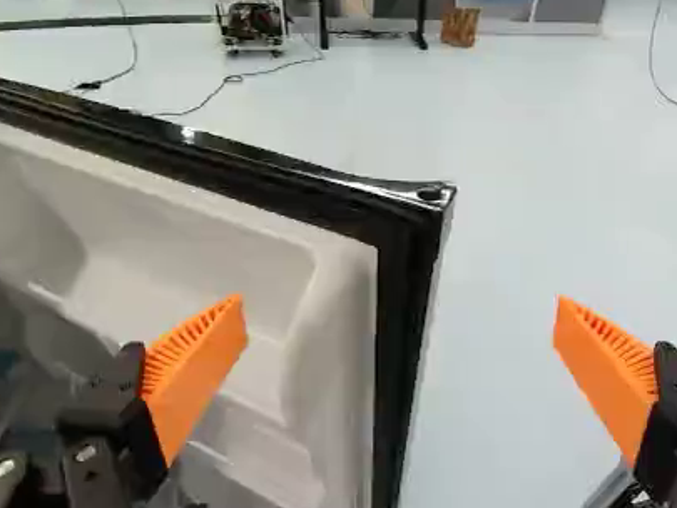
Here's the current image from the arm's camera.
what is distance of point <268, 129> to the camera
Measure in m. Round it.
Maybe 2.21 metres.
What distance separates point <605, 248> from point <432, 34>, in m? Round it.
It comes to 3.21 metres.
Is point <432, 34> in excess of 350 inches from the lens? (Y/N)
N.
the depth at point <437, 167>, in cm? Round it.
It's about 186 centimetres away.
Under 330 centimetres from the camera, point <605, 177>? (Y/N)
Y.
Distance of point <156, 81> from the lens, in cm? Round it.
Its depth is about 278 centimetres.
